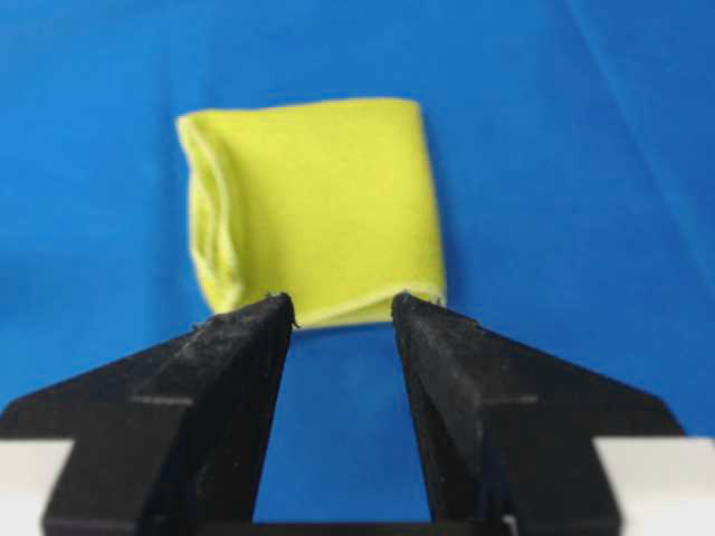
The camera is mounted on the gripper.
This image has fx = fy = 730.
the towel seen at 318,208 distance from viewpoint = 41 centimetres
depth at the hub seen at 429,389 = not in view
distance between point 630,442 and point 197,390 = 5 centimetres
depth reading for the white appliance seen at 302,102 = not in frame
